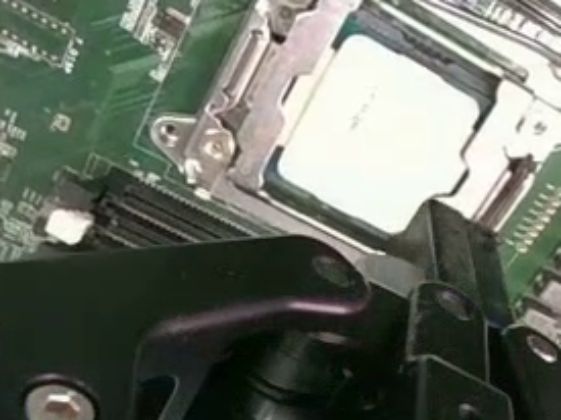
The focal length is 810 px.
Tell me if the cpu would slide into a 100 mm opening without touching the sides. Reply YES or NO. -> YES
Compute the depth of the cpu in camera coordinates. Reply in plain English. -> Depth: 208 mm.
